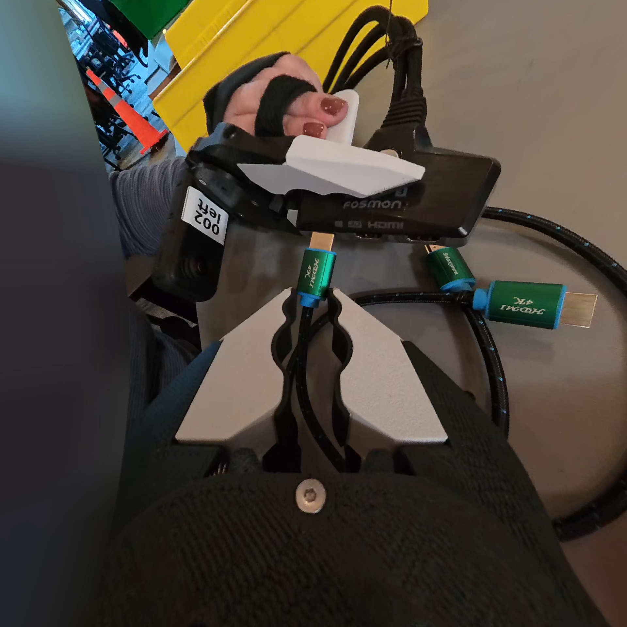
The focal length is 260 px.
The surface at [202, 26] and the surface at [377, 224] differ in depth, and the closer of them is the surface at [377, 224].
Looking at the surface at [179, 328] and the surface at [439, 230], the camera sits closer to the surface at [439, 230].
Going straight from the surface at [186, 388] to the surface at [179, 328] covers 0.404 meters.
Along the camera's viewing axis, the surface at [209, 255] is 0.205 meters out.
The camera is separated from the surface at [186, 388] by 0.078 meters.
